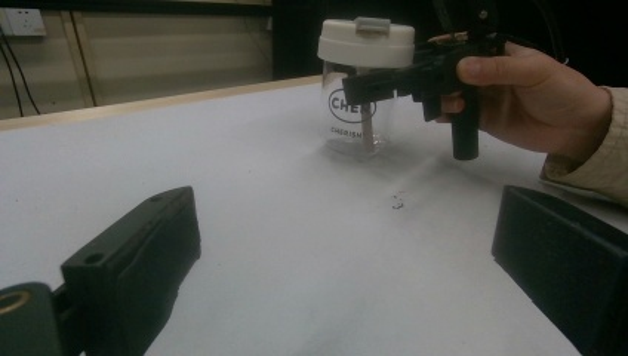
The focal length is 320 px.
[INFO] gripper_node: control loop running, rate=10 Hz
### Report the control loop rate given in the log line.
10 Hz

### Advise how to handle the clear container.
Grip its sides gently and keep it upright.

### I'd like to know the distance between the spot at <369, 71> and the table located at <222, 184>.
about 5.9 in

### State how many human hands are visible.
One.

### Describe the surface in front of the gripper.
It is a flat, white tabletop with a few small dark marks on it.

